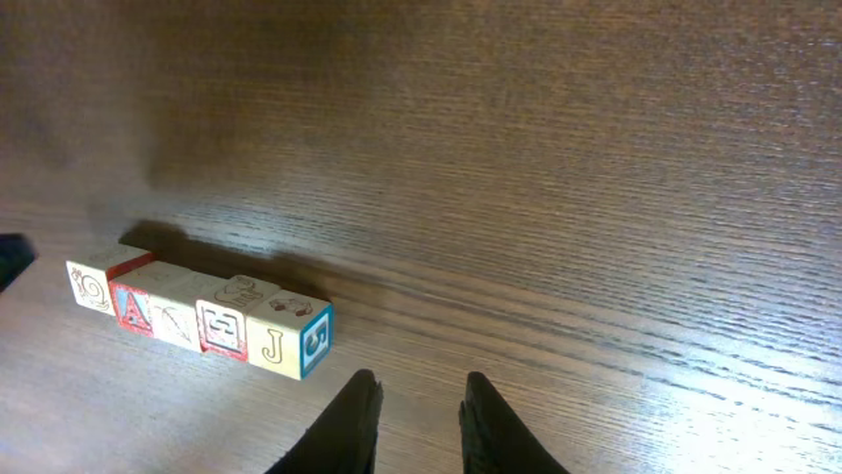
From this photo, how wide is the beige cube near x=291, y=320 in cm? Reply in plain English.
Around 4 cm across.
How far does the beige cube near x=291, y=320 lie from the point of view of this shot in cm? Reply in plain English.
About 20 cm from the camera.
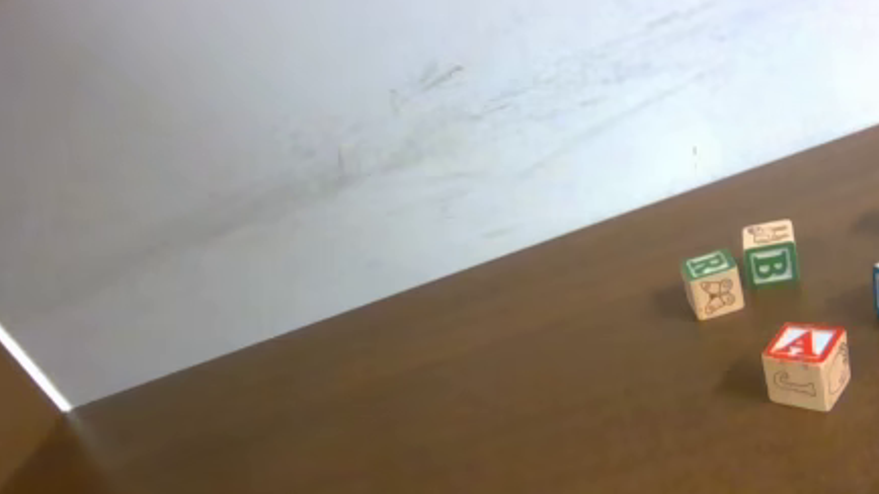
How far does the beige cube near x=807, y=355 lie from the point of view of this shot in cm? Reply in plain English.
About 31 cm from the camera.
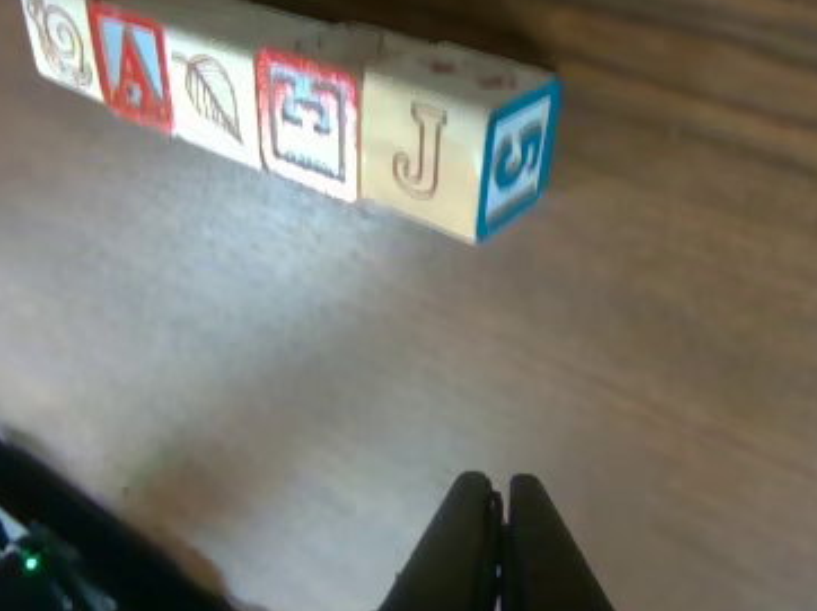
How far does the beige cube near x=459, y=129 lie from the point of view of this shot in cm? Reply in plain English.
About 14 cm from the camera.
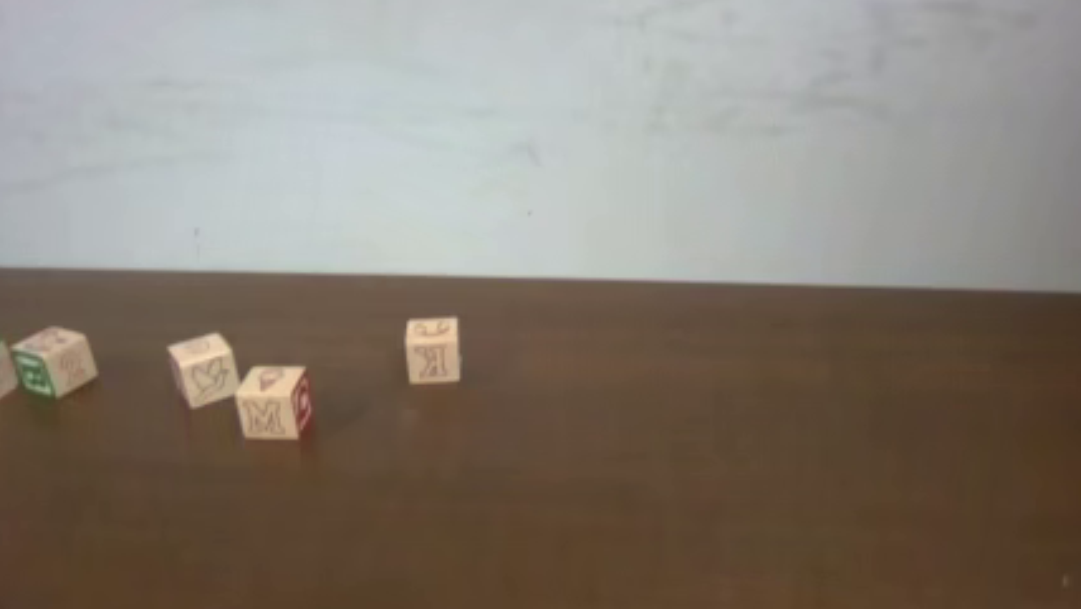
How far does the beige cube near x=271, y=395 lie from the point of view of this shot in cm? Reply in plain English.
About 43 cm from the camera.
